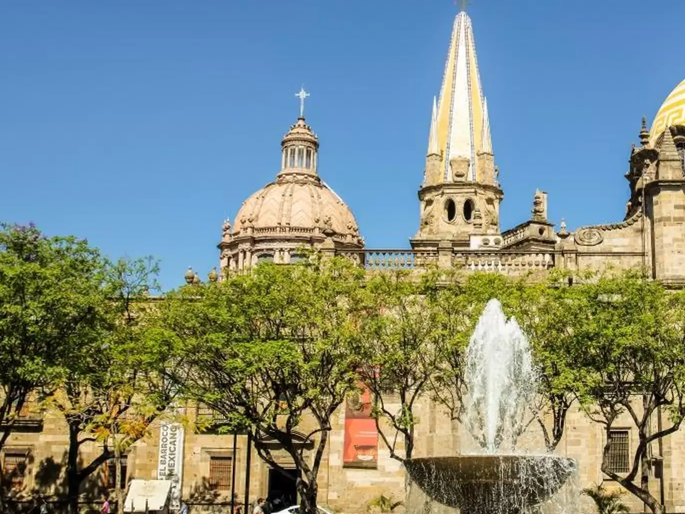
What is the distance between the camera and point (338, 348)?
3304 centimetres

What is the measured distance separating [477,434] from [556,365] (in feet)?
12.5

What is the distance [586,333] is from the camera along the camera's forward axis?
108 feet

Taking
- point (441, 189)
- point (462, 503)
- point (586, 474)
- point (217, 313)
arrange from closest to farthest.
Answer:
point (462, 503) → point (217, 313) → point (586, 474) → point (441, 189)

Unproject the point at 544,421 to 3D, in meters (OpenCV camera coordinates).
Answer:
(7.66, 6.26, 39.46)

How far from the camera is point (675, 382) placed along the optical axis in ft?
108

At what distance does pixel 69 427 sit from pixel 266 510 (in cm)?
785

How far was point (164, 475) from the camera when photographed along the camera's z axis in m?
44.9

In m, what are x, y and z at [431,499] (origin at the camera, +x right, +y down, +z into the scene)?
(1.62, 4.34, 19.01)

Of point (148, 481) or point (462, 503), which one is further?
point (148, 481)

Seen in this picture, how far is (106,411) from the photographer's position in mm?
40116

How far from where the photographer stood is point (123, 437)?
31566 mm

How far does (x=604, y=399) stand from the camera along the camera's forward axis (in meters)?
34.2

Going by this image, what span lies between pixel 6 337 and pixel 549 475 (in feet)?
67.4

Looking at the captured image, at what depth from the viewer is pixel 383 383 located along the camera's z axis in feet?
116

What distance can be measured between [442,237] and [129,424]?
34.1 meters

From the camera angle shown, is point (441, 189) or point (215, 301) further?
point (441, 189)

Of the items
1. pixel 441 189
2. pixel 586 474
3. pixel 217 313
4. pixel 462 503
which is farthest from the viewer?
pixel 441 189

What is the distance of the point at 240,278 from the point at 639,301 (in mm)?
12950

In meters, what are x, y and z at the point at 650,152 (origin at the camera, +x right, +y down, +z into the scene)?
(13.41, -4.51, 44.34)

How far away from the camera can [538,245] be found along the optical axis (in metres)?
48.8

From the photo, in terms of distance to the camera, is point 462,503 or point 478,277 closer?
point 462,503

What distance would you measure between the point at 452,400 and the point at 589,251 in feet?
29.9
